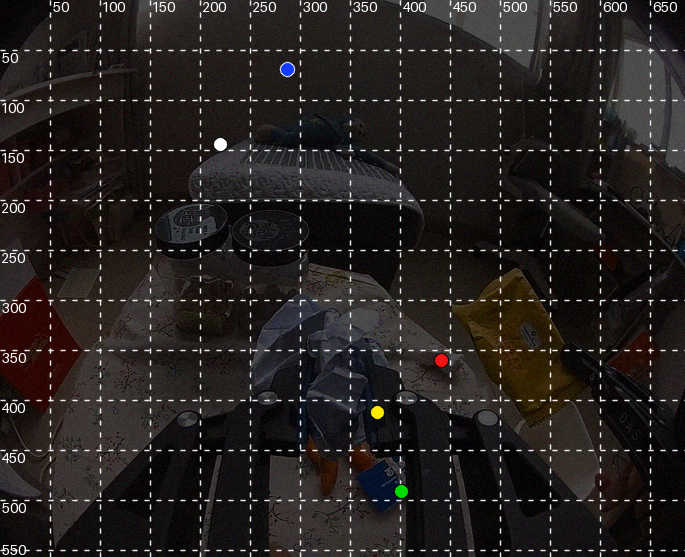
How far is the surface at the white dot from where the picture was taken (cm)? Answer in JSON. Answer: {"value_cm": 96.7}
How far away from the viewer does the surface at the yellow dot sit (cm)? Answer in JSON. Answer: {"value_cm": 7.1}
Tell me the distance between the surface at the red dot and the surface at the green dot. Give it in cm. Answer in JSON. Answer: {"value_cm": 20.1}
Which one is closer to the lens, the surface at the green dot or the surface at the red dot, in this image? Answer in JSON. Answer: {"value": "surface at the green dot"}
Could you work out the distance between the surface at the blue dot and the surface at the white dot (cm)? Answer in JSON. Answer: {"value_cm": 44.0}
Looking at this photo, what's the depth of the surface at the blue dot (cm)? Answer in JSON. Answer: {"value_cm": 79.1}
